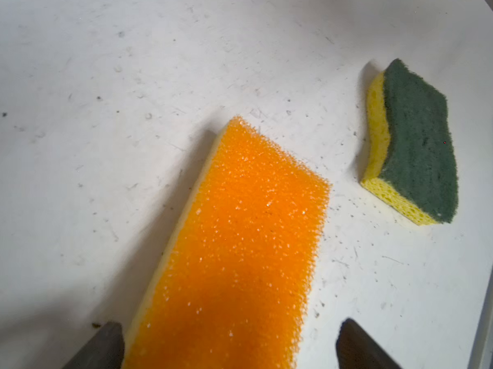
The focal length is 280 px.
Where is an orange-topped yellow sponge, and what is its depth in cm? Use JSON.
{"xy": [215, 330], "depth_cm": 11.3}
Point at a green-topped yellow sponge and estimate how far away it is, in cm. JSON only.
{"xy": [411, 169], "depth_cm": 19.0}
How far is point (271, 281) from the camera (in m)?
0.13
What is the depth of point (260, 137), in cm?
14.9
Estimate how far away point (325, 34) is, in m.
0.23
